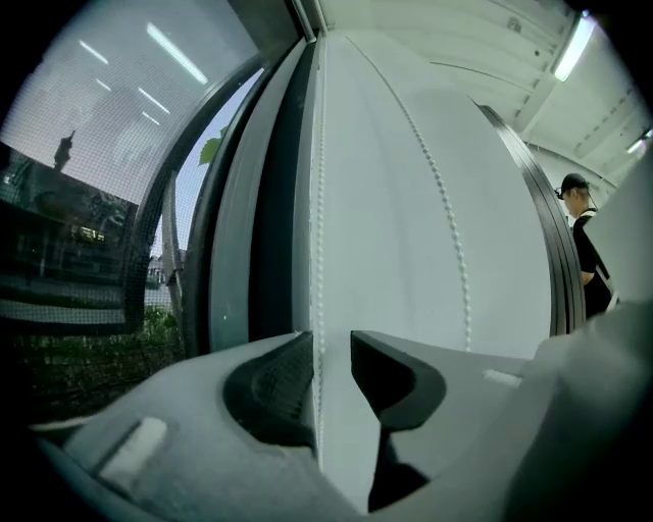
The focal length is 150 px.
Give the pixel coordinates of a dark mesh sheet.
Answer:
[83, 205]

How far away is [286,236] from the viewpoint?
0.104 m

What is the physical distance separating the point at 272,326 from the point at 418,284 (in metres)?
0.146

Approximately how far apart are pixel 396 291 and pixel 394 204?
9.6 cm

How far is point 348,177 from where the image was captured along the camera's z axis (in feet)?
0.542

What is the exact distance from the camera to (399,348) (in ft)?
0.244

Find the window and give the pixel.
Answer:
[179,215]

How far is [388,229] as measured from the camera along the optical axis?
6.11 inches

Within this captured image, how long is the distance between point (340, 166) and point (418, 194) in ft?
0.337

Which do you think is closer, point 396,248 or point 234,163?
point 234,163

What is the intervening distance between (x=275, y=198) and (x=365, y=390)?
156mm

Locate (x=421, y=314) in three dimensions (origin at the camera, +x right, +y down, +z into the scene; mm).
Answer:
(100, 58, 143)

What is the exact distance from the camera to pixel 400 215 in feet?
0.521

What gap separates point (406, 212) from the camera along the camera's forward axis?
0.524 feet

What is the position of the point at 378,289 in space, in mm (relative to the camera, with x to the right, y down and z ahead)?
(50, 29, 145)

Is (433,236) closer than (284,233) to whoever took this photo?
No

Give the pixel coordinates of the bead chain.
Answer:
(321,205)

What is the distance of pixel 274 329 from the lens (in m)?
0.111

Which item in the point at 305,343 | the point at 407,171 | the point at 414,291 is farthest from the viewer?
the point at 407,171

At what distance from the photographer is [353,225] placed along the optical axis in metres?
0.154
